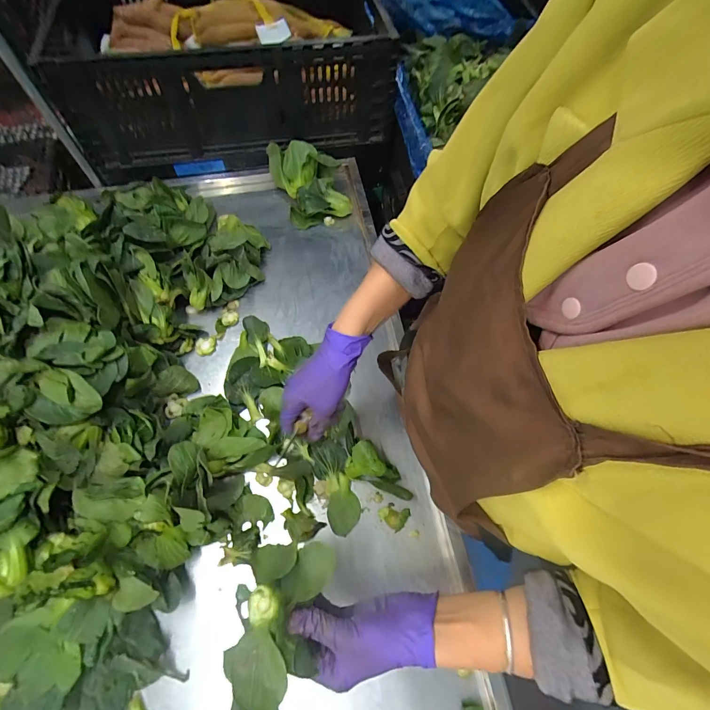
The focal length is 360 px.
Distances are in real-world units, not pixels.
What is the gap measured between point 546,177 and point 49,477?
22.04 inches

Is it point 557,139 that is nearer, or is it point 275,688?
point 557,139

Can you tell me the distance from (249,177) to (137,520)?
66.4 centimetres

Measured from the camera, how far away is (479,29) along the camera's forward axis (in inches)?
35.87

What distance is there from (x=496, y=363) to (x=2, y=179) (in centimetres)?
175.7

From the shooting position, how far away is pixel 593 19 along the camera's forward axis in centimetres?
19.1

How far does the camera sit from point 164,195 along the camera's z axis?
2.133 ft

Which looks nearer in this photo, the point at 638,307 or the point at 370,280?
the point at 638,307

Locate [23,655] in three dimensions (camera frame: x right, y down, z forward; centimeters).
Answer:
(-35.1, 31.8, 38.6)

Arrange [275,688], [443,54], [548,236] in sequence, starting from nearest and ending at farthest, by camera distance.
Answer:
[548,236]
[275,688]
[443,54]

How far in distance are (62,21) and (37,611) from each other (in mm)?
911

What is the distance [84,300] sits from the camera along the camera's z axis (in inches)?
19.21

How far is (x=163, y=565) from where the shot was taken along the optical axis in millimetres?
448

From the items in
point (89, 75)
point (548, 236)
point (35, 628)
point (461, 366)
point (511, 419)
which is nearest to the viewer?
point (548, 236)

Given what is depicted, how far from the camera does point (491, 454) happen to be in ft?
0.794

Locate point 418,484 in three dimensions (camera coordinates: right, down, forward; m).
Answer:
(0.093, 0.188, 0.529)

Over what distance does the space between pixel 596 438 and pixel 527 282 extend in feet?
0.294

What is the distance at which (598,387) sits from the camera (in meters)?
0.176

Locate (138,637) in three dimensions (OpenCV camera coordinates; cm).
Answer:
(-26.0, 34.0, 43.8)

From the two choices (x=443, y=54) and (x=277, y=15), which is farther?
(x=443, y=54)

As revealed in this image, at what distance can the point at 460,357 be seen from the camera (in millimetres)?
265

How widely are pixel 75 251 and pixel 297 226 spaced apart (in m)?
0.372

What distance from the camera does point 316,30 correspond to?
0.800m
